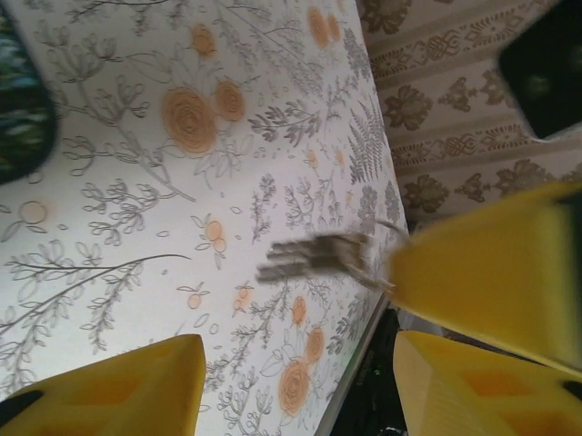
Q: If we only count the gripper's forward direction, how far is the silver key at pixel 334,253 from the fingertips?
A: ~9 mm
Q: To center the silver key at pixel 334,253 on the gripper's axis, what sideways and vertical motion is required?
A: right 9 mm, up 23 mm
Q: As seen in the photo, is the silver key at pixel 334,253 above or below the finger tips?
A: above
